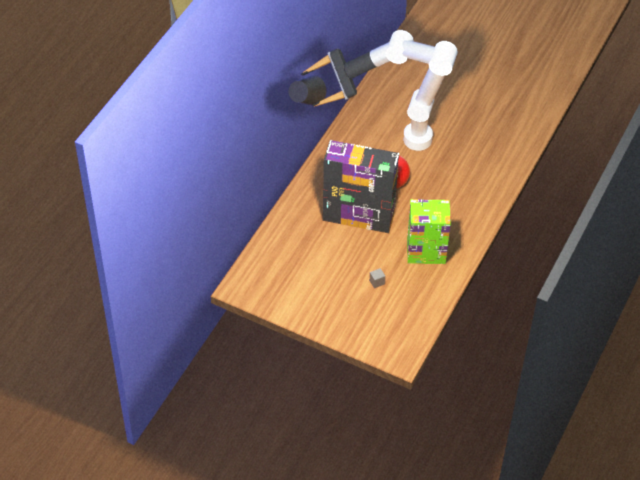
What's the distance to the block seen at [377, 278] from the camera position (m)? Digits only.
3.36
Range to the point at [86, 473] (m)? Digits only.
4.06
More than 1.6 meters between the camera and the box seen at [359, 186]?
Yes.
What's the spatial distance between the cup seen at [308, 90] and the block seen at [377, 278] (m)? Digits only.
0.53
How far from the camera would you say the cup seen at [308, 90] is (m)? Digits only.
3.60
